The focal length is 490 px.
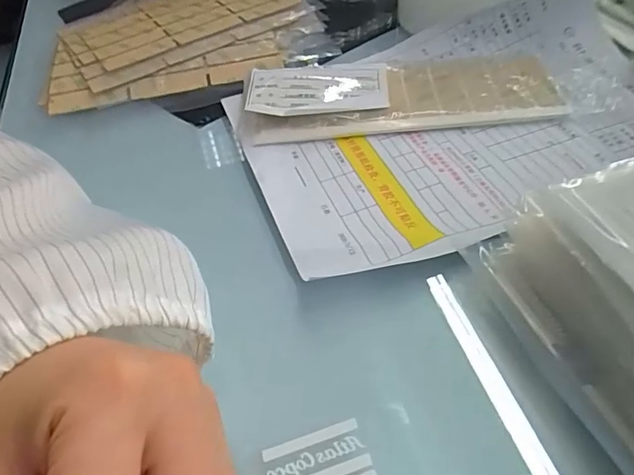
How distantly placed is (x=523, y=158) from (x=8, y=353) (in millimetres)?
293

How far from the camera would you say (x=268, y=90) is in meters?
0.351

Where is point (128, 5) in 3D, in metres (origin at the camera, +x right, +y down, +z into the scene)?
(-0.182, -0.224, 0.475)

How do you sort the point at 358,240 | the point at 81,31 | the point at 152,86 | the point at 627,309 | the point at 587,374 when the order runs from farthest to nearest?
the point at 81,31 → the point at 152,86 → the point at 358,240 → the point at 587,374 → the point at 627,309

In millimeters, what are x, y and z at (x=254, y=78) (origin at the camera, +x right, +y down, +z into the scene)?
(-46, -117, 362)

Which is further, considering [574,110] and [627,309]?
[574,110]

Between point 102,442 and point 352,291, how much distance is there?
0.155 metres

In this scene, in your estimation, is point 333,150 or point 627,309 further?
point 333,150

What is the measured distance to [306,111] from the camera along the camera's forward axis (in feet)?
1.105

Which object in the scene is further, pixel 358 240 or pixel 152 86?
pixel 152 86

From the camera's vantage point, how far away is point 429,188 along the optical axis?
29.9 centimetres

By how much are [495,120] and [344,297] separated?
169 mm

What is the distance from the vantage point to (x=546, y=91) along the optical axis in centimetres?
33.8

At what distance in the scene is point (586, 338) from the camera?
0.685 ft

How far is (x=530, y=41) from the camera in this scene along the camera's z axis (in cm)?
38.3

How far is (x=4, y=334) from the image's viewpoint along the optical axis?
14.0 centimetres

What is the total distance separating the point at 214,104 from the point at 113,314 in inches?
9.83

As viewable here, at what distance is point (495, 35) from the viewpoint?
1.287 ft

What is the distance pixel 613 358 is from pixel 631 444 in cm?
3.2

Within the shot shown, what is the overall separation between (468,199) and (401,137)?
7.0 centimetres

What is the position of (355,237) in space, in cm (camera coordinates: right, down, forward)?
(2.2, 0.0, 27.6)

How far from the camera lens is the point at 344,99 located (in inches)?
13.40

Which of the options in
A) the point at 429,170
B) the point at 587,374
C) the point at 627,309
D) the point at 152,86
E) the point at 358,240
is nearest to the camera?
the point at 627,309
